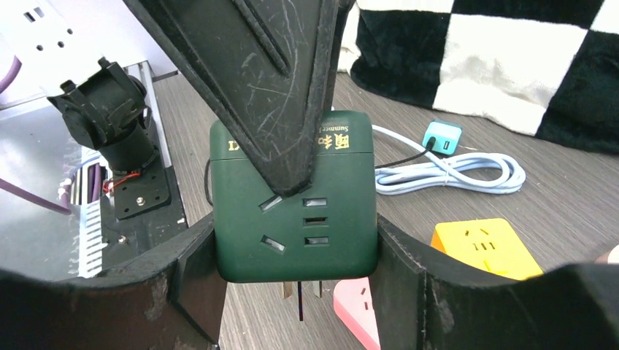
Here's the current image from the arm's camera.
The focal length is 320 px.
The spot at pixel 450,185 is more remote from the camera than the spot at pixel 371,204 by 27.1cm.
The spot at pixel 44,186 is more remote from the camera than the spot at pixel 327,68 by 36.0cm.
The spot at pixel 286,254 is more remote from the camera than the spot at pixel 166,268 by 2.6cm.
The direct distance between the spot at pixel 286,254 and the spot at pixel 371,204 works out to 3.2cm.
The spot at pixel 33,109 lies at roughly 58.9cm from the camera.
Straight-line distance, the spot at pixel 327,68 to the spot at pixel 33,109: 72.6cm.
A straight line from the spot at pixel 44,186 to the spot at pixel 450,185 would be 55.5cm long.
